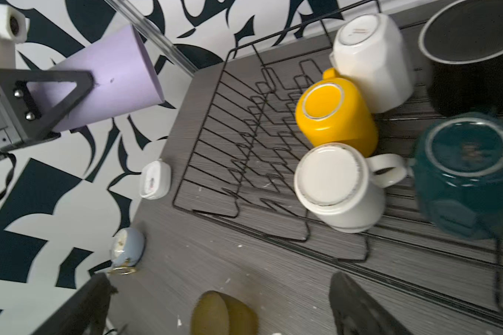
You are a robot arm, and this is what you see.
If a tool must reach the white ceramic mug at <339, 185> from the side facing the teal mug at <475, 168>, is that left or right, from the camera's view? right
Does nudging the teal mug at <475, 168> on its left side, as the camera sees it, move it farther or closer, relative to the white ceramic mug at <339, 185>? farther
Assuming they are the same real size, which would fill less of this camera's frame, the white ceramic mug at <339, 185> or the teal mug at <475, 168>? the white ceramic mug
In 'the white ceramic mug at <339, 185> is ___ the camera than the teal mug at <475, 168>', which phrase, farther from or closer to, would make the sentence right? farther from
